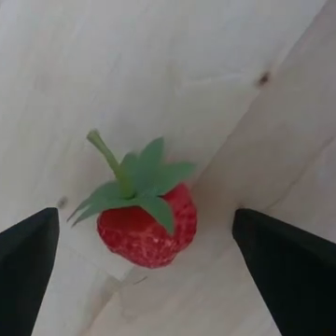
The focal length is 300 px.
<question>How far left/right, up/down and in/out from the fingertips is the small red toy strawberry at pixel column 146, row 221?</question>
<answer>Left by 0.3 cm, up by 1.0 cm, back by 1.6 cm</answer>
